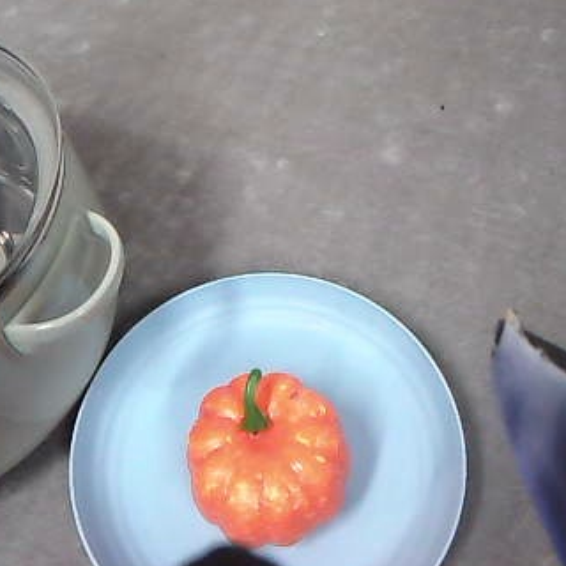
Judging from the image, how far is the pumpkin at x=266, y=458 from the plate at x=398, y=384?
A) 2 inches
B) 4 inches
-> B)
Which is further into the scene, the pumpkin or the plate?
A) the plate
B) the pumpkin
-> A)
Any idea how wide the pumpkin is? (in inches) No need to be exact.
-> 3 inches.
